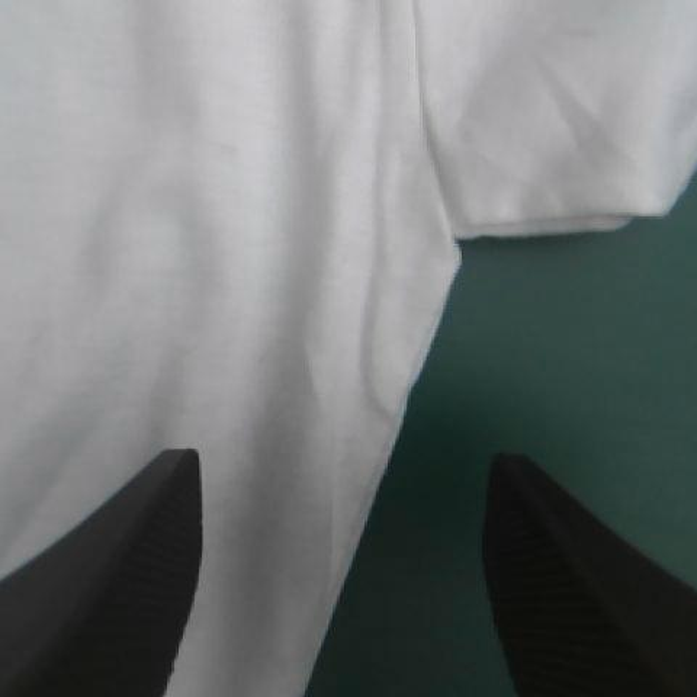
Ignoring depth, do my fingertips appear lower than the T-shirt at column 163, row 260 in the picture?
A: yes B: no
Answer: A
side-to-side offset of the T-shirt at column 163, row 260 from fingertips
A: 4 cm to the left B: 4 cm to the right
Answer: A
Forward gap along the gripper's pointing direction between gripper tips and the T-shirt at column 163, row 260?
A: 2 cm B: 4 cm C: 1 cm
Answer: B
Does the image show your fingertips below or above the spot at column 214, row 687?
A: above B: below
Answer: A
